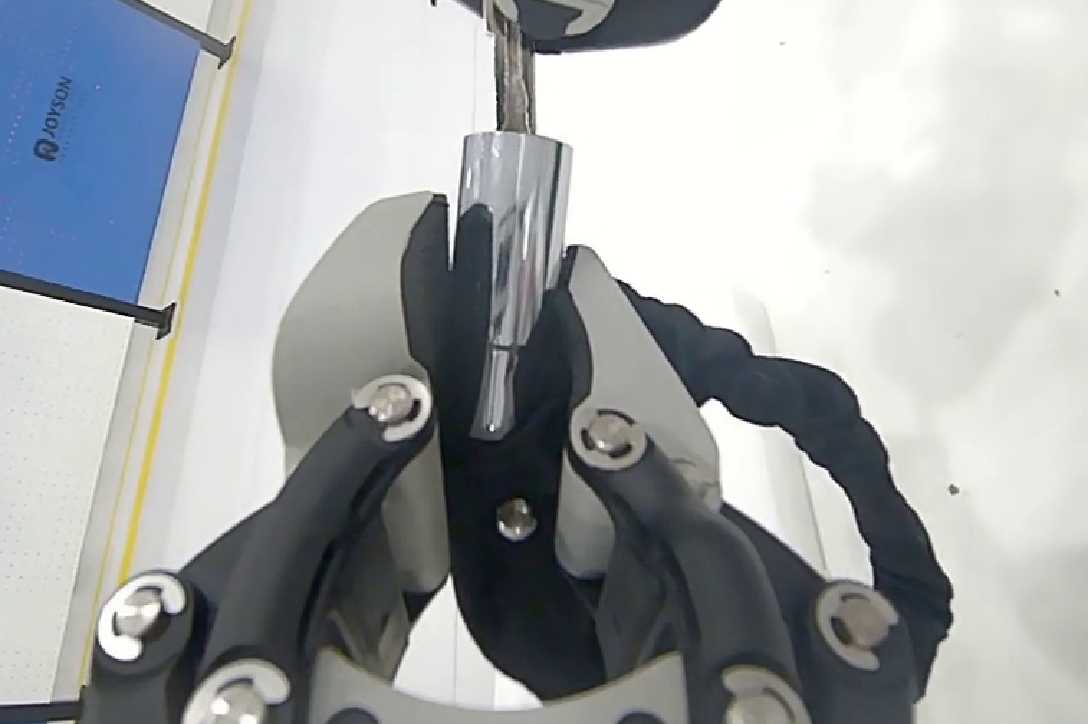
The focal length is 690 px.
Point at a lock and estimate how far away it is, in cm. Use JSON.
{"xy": [515, 265], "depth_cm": 10.7}
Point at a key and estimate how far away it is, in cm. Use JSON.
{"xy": [515, 88], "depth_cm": 11.4}
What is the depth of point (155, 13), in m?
3.238
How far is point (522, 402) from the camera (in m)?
0.107
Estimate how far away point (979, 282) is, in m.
0.346
